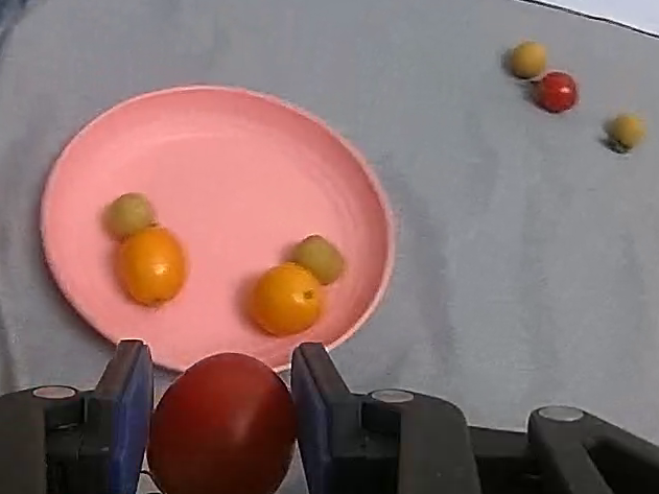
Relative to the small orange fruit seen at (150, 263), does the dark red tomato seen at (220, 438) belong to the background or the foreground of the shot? the foreground
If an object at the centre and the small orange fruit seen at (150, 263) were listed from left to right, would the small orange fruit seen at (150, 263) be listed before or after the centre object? before
